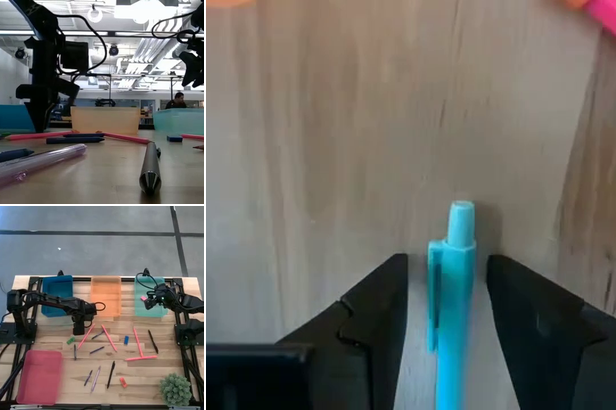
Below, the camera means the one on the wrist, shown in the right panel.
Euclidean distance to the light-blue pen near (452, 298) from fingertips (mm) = 9
